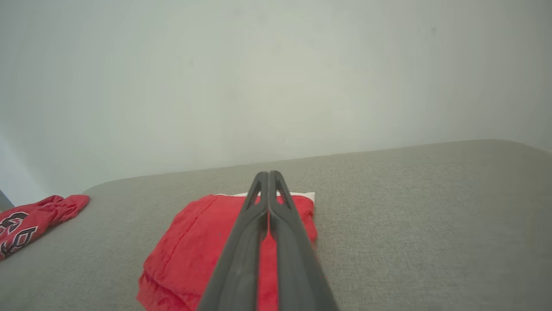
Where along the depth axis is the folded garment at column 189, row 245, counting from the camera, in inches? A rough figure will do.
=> 8 inches
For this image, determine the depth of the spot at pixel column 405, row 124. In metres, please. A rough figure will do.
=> 0.53 metres
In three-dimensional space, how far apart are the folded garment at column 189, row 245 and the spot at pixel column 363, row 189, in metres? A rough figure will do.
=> 0.24 metres
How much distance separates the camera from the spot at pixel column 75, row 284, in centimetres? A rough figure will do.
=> 26 centimetres
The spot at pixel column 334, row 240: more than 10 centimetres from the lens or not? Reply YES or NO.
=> YES
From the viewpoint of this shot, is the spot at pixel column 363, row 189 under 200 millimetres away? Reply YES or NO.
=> NO
